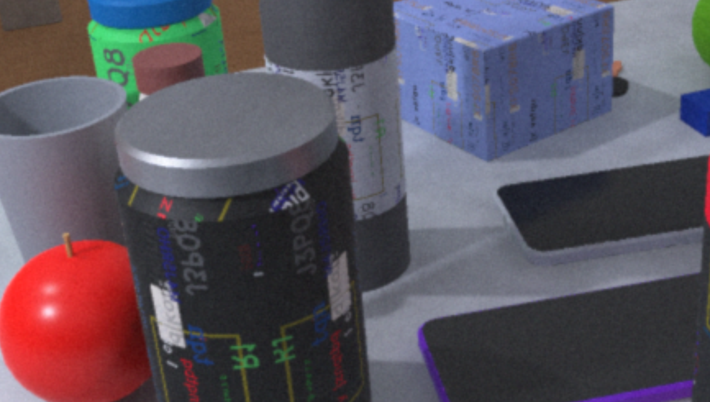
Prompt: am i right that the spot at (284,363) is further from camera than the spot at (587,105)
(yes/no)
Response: No.

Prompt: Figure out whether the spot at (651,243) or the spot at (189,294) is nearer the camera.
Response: The closer one is the spot at (189,294).

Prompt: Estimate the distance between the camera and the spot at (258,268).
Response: That's 0.374 m.

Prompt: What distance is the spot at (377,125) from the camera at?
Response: Somewhere near 0.496 m.

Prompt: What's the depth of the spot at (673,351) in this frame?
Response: 0.459 m or so.

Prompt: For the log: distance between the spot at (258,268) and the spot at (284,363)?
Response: It's about 0.041 m.

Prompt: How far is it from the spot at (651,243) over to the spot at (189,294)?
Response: 0.258 m or so.

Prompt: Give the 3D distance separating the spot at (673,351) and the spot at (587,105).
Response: 0.245 m

